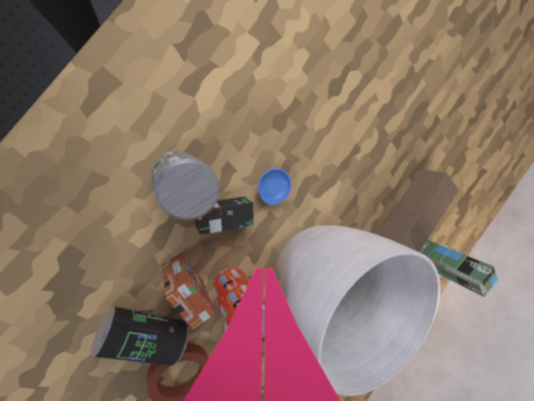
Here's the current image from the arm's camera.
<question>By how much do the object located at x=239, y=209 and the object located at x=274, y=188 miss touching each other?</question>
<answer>~2 cm</answer>
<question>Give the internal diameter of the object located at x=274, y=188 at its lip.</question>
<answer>~6 cm</answer>
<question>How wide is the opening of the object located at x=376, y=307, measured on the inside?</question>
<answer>~23 cm</answer>
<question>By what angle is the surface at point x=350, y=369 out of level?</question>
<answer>~88 degrees</answer>
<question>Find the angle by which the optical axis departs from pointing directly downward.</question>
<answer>~29 degrees</answer>
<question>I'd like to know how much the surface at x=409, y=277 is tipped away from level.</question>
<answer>~87 degrees</answer>
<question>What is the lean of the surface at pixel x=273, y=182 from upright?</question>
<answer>~90 degrees</answer>
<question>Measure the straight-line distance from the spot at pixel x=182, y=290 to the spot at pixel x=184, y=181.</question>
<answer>~15 cm</answer>
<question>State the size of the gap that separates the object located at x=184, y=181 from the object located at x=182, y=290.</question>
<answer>~9 cm</answer>
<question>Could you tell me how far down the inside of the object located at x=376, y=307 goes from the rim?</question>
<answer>~18 cm</answer>
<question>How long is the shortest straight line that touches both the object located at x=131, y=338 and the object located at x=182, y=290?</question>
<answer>~3 cm</answer>
